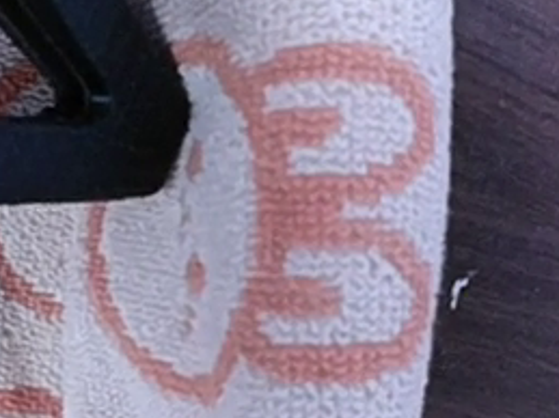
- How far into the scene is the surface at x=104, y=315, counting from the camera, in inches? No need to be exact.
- 4 inches
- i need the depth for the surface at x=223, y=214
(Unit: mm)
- 93 millimeters
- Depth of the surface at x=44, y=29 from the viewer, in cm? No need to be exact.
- 8 centimeters
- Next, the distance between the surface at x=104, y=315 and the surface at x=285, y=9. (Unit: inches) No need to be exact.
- 2 inches
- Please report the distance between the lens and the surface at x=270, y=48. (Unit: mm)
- 90 millimeters
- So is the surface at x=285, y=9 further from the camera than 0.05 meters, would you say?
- Yes
